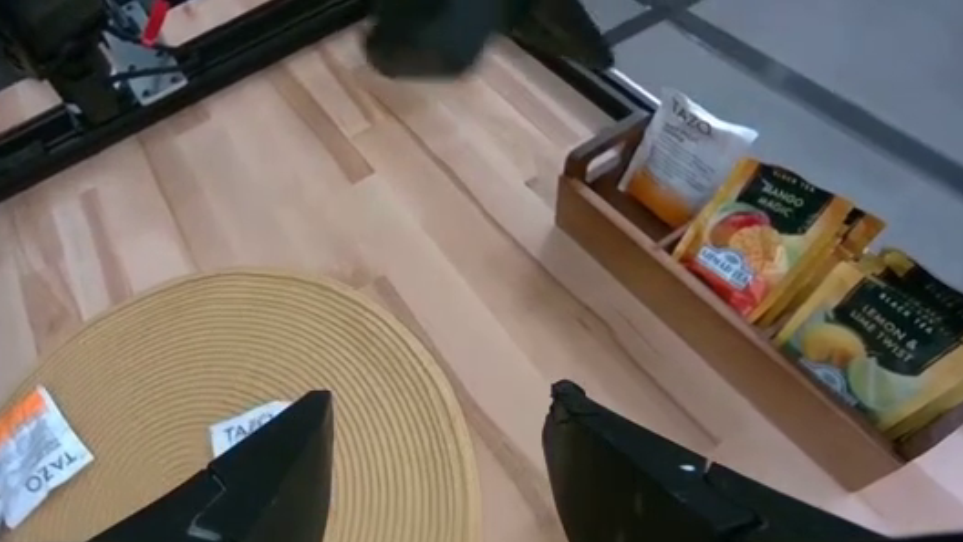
(1) The orange-and-white square tea sachet seen at (28,451) — left of the gripper or not?
Solution: yes
(2) Tell me how far into the scene the orange-and-white square tea sachet seen at (28,451) sits, measured from the camera. Roughly is fine. Use a full sentence.
Solution: The camera's distance to the orange-and-white square tea sachet seen at (28,451) comes out to 16 inches.
(3) In the picture from the camera on the wrist, what's the up/down difference between the orange-and-white square tea sachet seen at (28,451) and the gripper's direction line? Roughly is fine. Use a full sentence.
Solution: In the wrist view, the vertical jog that puts the tool tip in line with the orange-and-white square tea sachet seen at (28,451) is 7 inches down.
